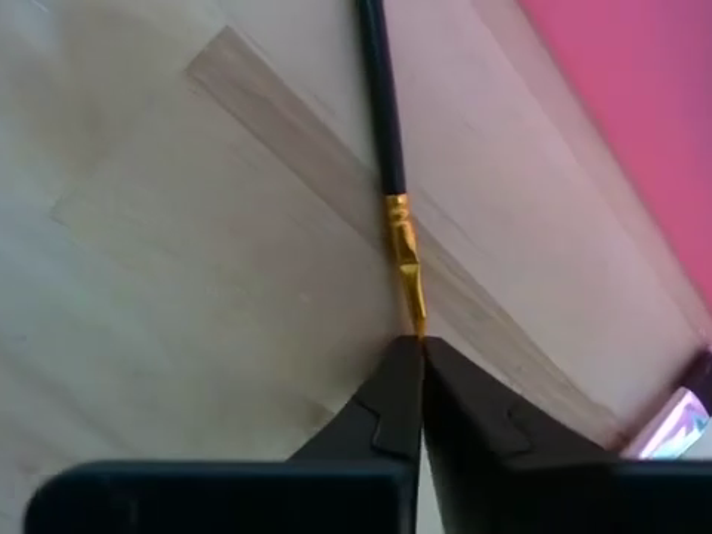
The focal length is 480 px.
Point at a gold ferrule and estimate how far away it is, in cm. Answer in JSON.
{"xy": [395, 200], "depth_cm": 8.7}
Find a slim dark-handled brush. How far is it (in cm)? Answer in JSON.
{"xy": [373, 24], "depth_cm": 8.1}
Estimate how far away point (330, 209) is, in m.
0.08
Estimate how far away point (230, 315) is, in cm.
7.8
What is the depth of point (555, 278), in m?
0.11
